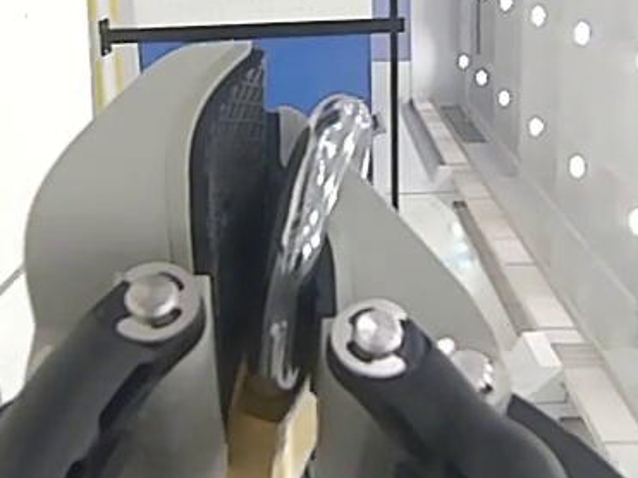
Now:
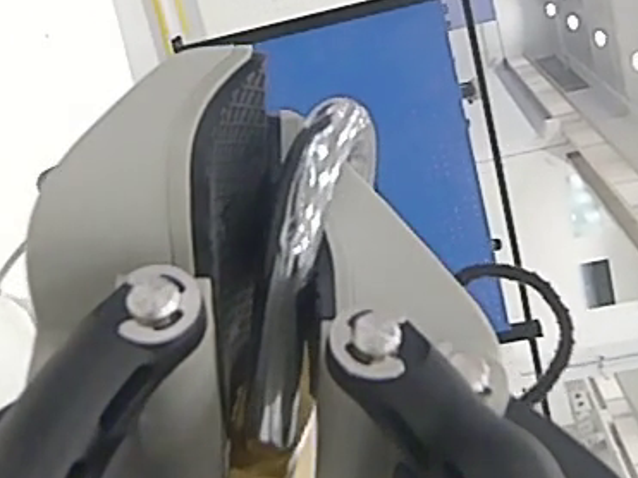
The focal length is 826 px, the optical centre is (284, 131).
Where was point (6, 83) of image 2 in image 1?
out of view
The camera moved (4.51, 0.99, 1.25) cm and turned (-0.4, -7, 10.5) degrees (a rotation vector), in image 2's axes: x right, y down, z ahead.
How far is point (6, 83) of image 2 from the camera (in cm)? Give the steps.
In image 1: out of view, so can't triangulate
Depth: about 48.1 cm
